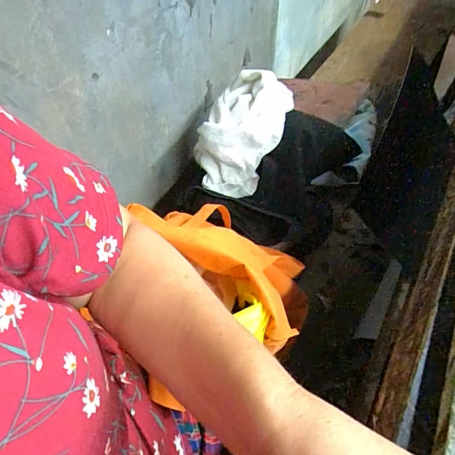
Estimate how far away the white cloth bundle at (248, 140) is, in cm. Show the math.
Endpoints: (270, 70), (211, 191)
Physical size ≈ 25.1 cm
Apparent size = √((270 - 211)² + (191 - 70)²) = 135 px
Focal length ≈ 360 px
Distance from the camera = focal length · physical size / apparent size = 360 · 25.1 / 135 = 66.9 cm
